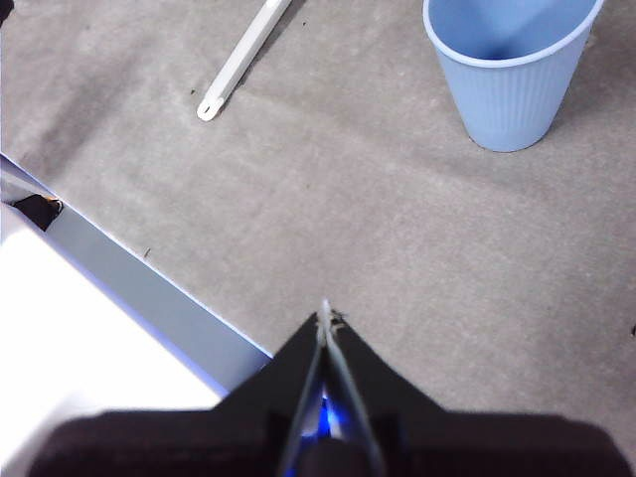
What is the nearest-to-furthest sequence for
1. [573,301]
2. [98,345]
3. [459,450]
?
[459,450] < [573,301] < [98,345]

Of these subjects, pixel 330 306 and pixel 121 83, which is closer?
pixel 330 306

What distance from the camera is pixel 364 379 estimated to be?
0.09 meters

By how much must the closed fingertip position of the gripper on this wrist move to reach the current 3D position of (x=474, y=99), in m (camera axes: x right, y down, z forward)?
(0.082, -0.102, 0.116)

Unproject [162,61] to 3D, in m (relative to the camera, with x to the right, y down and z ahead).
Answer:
(-0.164, -0.177, 0.453)

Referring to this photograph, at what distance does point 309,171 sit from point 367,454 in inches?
11.44

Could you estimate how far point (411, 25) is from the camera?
0.36 m

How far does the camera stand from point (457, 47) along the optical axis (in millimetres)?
273

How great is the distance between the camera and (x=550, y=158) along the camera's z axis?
0.29m

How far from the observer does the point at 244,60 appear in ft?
1.34

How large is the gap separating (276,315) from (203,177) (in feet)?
0.47

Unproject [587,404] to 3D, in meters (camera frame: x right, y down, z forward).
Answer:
(0.141, 0.091, 0.243)

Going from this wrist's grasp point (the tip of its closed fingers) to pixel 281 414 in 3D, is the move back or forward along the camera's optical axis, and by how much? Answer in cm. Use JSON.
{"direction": "back", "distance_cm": 6.3}

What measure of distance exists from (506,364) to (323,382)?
0.597ft

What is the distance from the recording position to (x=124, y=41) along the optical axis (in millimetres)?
483

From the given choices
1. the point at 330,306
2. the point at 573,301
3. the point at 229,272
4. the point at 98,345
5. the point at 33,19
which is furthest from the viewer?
the point at 33,19

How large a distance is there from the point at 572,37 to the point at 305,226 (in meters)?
0.20

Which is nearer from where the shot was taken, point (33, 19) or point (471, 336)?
point (471, 336)

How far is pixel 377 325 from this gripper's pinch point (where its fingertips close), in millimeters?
168

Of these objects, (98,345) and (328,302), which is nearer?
(328,302)

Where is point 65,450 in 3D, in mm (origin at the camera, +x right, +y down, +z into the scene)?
(-30, 25, 52)

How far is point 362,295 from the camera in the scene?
0.30 metres

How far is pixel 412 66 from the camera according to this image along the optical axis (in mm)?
352

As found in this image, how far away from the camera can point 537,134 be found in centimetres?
28.7

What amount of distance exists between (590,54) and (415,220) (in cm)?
16.4

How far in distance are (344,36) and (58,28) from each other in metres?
0.38

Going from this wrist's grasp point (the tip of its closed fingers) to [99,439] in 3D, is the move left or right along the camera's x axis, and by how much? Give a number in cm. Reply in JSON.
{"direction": "left", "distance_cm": 2.7}
